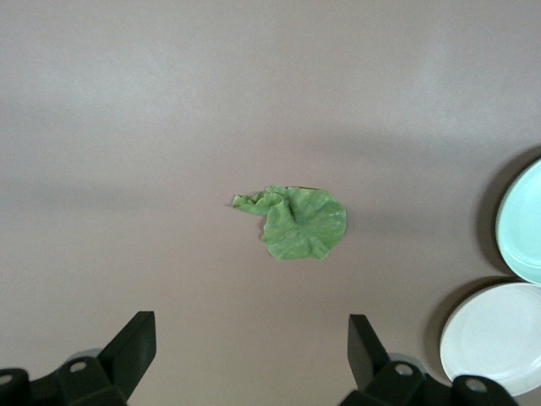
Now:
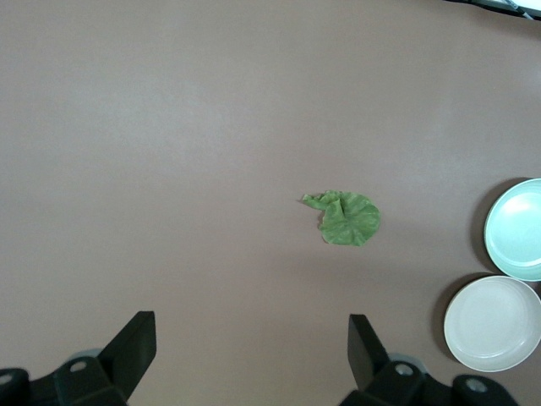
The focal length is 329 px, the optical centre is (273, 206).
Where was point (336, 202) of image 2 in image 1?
[280, 205]
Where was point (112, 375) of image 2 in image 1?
on the gripper
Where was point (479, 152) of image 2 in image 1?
[491, 109]
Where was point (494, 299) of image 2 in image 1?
[507, 309]
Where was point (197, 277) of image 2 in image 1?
[108, 314]
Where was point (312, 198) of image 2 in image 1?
[245, 201]
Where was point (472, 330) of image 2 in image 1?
[477, 348]
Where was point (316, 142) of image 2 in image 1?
[243, 118]
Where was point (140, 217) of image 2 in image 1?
[13, 247]
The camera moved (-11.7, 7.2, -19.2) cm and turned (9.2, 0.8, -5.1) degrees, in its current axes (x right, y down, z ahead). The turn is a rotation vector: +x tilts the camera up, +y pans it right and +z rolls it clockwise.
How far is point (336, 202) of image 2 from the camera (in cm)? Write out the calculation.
In image 1: (280, 205)
Lens distortion: small
Corrected for the turn = (280, 205) rotated by (-9.2, -0.8, 5.1) degrees = (273, 259)
Parallax in x = 273 − 336 = -63 px
Pixels from centre = 273 − 273 = 0 px
Depth = (focal length × move right − pixels from centre × move ahead) ÷ parallax = (329 × (-11.7) − 0 × (-19.2)) ÷ (-63) = (-3849.3 − 0) ÷ (-63) = -3849.3 ÷ (-63) = 61.1 cm
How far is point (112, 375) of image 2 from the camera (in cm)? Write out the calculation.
In image 1: it moves with the camera, so can't triangulate
Depth ≈ 11.4 cm
